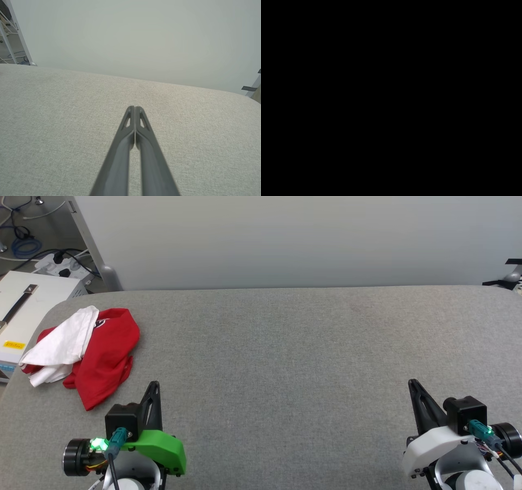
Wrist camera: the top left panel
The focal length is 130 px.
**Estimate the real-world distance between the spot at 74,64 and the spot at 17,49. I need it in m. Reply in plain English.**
A straight line from the spot at 74,64 to the spot at 17,49 would be 1.458 meters long.

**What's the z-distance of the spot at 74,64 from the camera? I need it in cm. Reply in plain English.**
The camera is separated from the spot at 74,64 by 73.0 centimeters.

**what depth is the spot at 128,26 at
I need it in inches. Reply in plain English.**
Seen from the camera, the spot at 128,26 lies at a depth of 22.0 inches.

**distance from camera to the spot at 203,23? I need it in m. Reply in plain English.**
The camera sees the spot at 203,23 at a depth of 0.499 meters.

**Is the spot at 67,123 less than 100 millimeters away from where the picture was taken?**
nope

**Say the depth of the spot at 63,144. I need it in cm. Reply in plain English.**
Relative to the camera, the spot at 63,144 sits at a depth of 23.7 centimeters.

